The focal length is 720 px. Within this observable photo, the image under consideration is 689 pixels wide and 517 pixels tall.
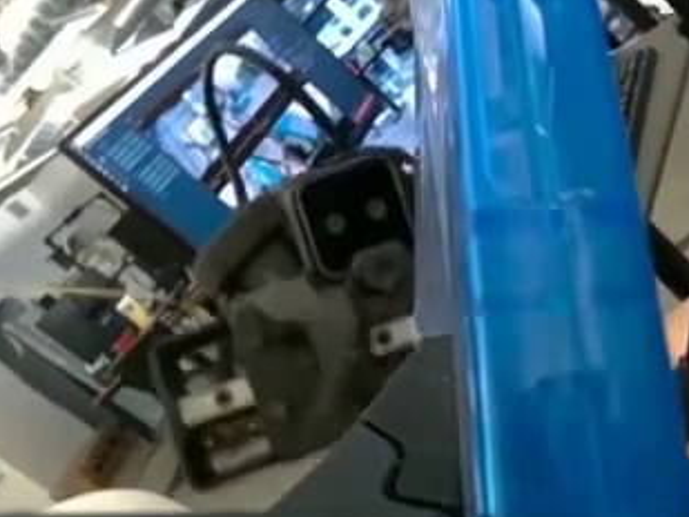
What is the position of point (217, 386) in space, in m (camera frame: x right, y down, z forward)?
(-0.044, 0.045, 0.261)

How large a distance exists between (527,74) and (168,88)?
50.14 inches

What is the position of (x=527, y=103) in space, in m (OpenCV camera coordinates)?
(0.018, -0.015, 0.069)

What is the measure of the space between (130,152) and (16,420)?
3492 mm

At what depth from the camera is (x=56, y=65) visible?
13.908 feet

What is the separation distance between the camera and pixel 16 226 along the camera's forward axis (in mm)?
4244

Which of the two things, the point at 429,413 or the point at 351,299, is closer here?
the point at 429,413

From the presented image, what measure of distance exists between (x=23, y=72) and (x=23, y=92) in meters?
0.113

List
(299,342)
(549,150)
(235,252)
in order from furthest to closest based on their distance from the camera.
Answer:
(235,252)
(299,342)
(549,150)

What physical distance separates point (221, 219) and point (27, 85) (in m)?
3.517

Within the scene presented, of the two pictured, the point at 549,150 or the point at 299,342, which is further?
the point at 299,342

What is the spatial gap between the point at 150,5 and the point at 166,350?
14.377ft

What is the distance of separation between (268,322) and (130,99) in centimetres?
104.9

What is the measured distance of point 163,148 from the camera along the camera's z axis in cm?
120.9

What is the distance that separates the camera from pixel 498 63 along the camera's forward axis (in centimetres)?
7.1

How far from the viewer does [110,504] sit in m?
0.529

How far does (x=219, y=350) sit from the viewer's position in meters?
0.268

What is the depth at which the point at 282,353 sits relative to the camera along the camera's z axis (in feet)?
0.840

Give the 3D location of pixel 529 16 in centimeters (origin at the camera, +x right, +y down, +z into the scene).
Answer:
(1.9, -2.5, 7.3)

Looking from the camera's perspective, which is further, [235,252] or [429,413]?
[235,252]

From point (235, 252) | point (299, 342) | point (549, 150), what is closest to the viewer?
point (549, 150)

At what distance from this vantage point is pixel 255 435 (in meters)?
0.254

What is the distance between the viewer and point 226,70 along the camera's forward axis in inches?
53.85
